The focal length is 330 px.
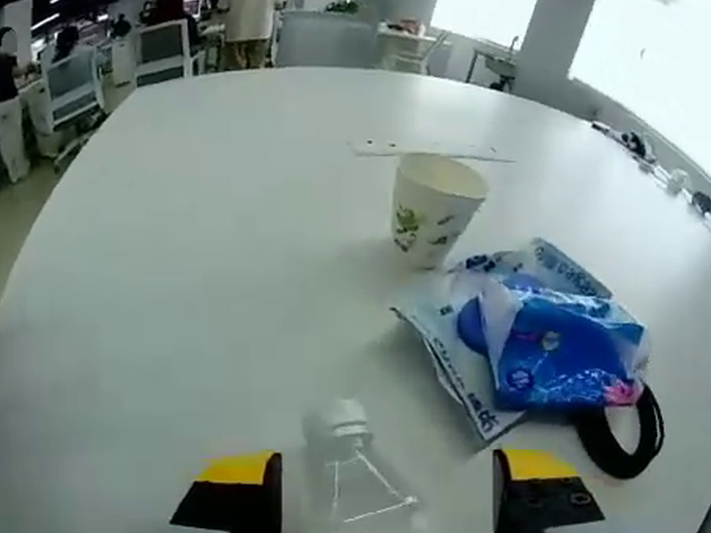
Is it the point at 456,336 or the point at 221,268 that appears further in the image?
the point at 221,268

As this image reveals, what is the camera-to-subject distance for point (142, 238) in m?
0.270

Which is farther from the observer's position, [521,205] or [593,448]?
[521,205]

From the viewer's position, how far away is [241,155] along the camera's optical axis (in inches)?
15.43

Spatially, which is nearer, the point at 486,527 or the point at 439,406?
the point at 486,527

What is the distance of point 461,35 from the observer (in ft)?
10.303

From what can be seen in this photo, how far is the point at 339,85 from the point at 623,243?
2.132 feet

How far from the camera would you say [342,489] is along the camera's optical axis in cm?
11.3

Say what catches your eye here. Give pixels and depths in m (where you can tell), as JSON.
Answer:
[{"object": "upright paper cup", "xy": [434, 208], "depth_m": 0.231}, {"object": "blue wipes packet", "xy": [554, 346], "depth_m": 0.202}, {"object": "thin flat strip", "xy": [432, 150]}, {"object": "black cable coil", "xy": [629, 437]}, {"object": "white table", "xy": [204, 248], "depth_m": 0.269}]

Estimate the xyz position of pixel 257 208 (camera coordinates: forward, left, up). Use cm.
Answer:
(31.4, 9.6, 5.7)

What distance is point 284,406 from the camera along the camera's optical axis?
182mm

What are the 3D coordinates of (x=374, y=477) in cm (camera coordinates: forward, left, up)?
(11.7, -0.6, -8.6)

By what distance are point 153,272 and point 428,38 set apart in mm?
3409

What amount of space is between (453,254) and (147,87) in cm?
90.9

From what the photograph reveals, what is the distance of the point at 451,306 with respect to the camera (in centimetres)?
24.0

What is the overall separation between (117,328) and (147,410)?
0.246 feet

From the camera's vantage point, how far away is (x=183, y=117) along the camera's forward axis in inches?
19.41

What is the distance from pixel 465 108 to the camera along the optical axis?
0.711 metres
